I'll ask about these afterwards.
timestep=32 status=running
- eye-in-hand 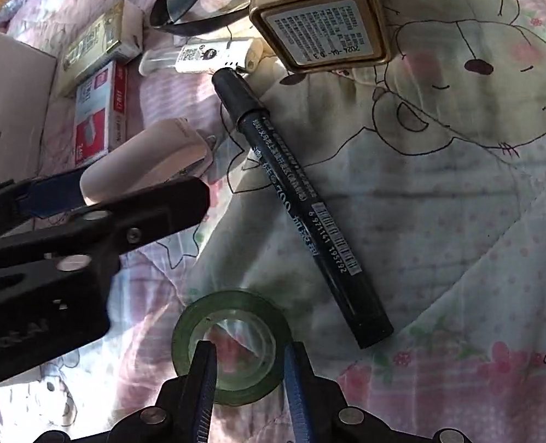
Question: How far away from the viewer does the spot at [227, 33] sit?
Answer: Approx. 170 mm.

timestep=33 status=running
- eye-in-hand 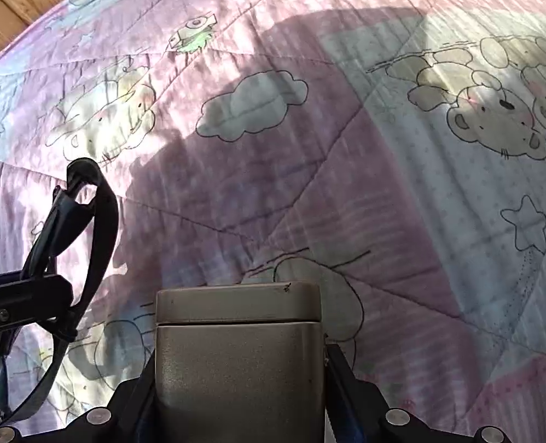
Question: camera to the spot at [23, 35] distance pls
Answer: Approx. 321 mm.

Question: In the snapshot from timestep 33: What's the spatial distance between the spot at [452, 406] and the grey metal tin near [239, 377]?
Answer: Approx. 98 mm.

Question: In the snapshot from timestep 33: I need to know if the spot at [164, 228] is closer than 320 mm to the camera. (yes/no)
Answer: Yes.

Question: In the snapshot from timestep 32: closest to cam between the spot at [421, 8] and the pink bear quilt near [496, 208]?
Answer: The pink bear quilt near [496, 208].

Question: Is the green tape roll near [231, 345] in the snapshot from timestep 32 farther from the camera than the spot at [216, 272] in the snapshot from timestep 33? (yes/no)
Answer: No.

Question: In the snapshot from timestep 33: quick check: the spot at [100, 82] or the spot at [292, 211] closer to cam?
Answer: The spot at [292, 211].

